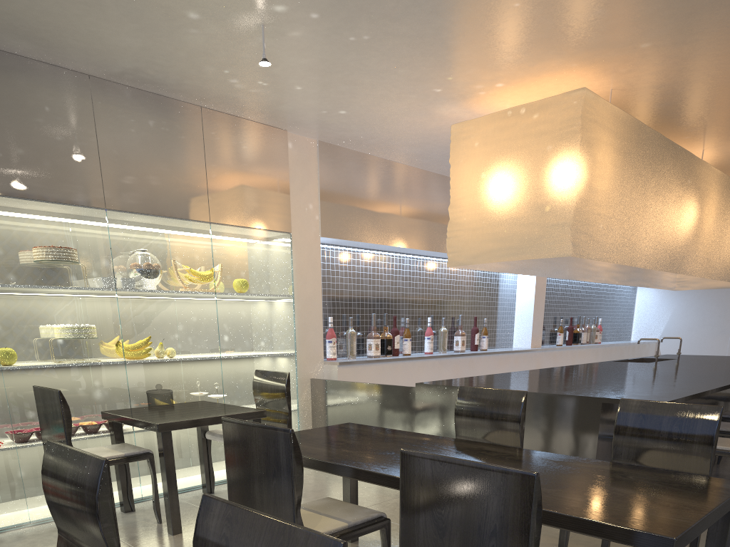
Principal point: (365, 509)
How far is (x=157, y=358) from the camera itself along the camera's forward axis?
1913 millimetres

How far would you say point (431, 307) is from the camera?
10.0ft

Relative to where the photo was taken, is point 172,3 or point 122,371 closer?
point 172,3

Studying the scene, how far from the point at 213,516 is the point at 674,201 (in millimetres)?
2345

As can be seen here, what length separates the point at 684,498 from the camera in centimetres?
85

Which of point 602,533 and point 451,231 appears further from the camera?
point 451,231

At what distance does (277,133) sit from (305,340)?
710 millimetres

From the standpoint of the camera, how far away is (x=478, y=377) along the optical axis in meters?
2.24

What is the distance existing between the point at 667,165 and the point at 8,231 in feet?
6.90

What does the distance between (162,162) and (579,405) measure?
57.3 inches

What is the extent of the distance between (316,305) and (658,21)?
4.47 feet

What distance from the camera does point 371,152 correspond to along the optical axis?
2352mm

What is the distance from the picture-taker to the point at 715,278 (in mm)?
2666

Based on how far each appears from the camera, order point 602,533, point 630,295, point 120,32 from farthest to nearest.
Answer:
point 630,295
point 120,32
point 602,533

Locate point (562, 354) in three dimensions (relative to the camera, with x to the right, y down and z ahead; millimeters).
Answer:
(1256, -988, 3739)

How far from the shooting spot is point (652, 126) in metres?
2.07

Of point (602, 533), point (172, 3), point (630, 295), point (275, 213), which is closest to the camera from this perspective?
point (602, 533)

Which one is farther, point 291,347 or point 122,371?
point 291,347

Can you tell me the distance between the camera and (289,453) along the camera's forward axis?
35.7 inches

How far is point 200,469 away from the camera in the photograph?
206 centimetres

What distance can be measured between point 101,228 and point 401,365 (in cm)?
134

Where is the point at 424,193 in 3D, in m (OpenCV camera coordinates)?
(0.27, -1.43, 2.66)

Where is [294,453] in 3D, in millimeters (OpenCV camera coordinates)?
(-110, -86, 906)
